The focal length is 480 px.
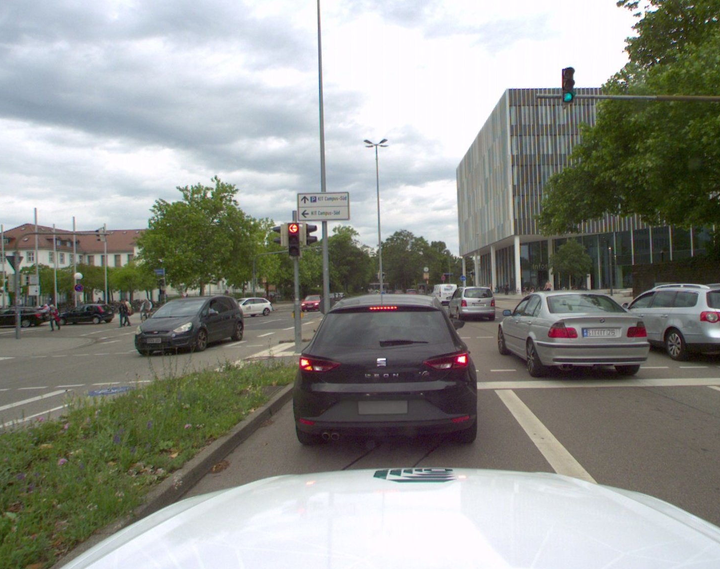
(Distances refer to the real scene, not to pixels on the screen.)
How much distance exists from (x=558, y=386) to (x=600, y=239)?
221 ft

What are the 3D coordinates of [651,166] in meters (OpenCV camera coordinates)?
(9.12, -3.65, 14.26)

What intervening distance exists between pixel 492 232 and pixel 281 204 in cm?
6410

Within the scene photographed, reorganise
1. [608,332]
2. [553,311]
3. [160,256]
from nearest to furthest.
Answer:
[608,332] < [553,311] < [160,256]

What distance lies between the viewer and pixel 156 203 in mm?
45754

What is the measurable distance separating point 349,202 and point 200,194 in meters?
33.4

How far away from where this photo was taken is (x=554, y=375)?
686 centimetres

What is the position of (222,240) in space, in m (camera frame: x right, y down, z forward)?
(-11.93, -3.84, 44.18)

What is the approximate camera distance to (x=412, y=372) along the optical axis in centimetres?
416

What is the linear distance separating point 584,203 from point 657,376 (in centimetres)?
1455

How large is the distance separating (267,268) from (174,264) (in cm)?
1937

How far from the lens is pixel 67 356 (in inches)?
633

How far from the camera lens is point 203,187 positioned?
4976 cm

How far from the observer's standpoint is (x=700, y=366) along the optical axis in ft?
26.6

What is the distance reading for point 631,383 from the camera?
688cm

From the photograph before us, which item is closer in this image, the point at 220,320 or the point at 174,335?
the point at 174,335

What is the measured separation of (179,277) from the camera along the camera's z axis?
141ft

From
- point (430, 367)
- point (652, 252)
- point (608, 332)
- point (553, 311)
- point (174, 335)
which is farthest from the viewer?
point (652, 252)

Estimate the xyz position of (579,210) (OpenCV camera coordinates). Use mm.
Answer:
(10548, -3485, 22261)

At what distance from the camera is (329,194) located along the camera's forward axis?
1639 centimetres

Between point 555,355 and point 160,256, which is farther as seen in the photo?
point 160,256

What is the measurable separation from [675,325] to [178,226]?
44.2 metres
